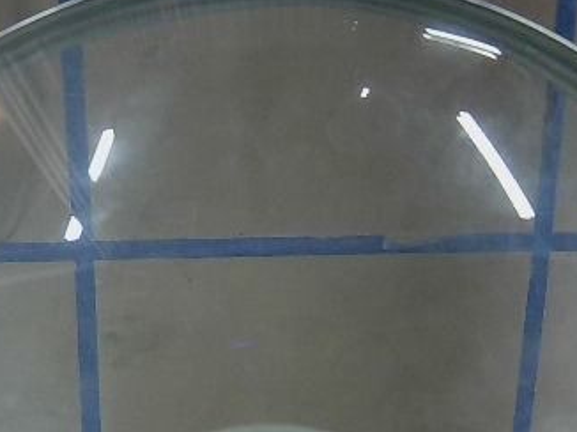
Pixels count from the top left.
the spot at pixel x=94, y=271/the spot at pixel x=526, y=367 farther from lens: the spot at pixel x=526, y=367
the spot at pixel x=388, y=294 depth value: 41.8 cm
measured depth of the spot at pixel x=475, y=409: 44.5 cm
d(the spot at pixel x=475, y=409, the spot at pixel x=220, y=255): 16.1 cm
